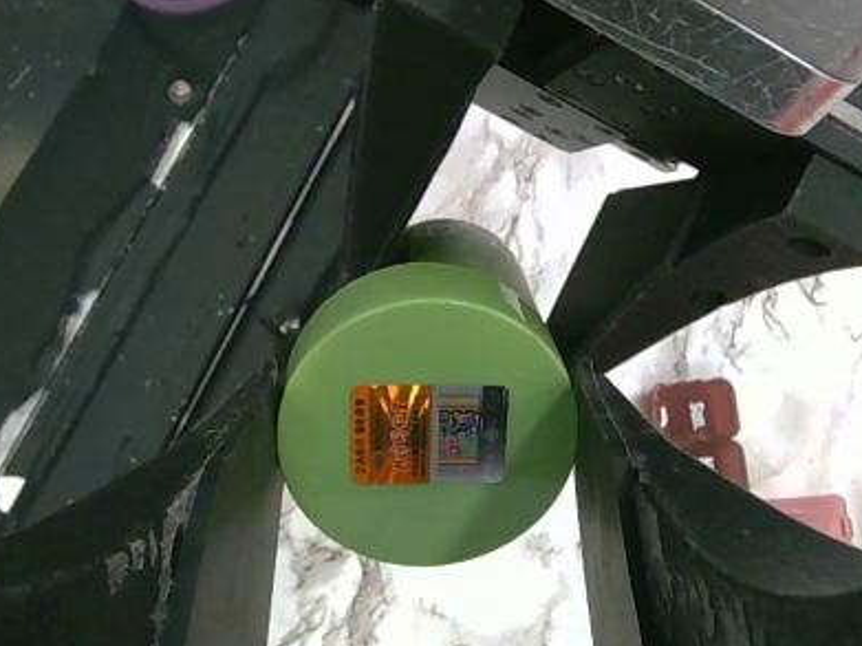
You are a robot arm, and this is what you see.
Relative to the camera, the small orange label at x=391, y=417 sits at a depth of 5in.
